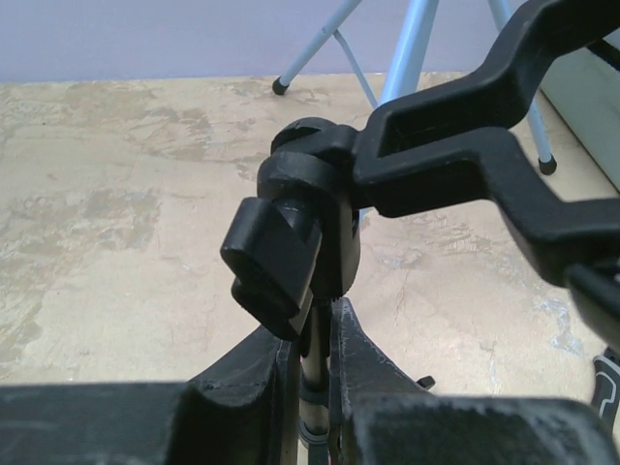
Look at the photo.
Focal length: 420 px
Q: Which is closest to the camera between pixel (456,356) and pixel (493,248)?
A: pixel (456,356)
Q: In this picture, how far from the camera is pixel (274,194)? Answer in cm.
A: 9.5
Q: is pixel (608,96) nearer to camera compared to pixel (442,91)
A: No
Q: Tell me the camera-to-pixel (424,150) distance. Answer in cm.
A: 8.9
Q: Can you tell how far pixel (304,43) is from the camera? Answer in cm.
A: 58.5
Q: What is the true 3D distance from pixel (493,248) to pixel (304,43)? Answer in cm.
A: 38.1
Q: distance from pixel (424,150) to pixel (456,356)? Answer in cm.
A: 30.3
